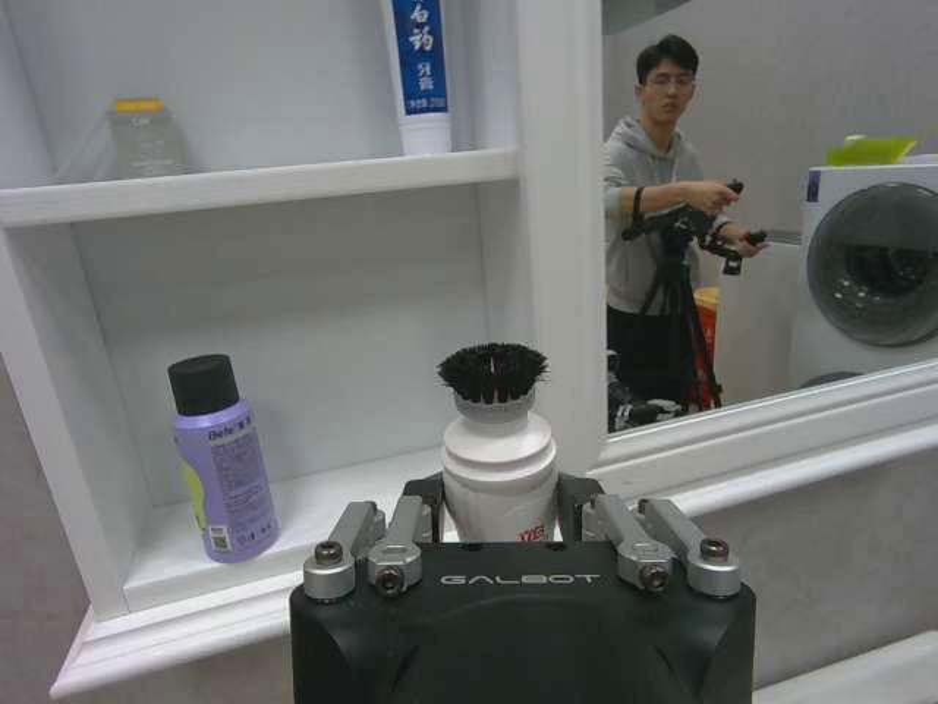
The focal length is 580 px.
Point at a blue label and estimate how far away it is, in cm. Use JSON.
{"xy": [431, 99], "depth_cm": 36.3}
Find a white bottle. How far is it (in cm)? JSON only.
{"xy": [500, 451], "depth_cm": 19.0}
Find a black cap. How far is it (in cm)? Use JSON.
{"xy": [202, 385], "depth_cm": 32.9}
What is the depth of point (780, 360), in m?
2.070
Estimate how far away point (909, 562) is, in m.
0.719
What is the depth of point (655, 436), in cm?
40.4
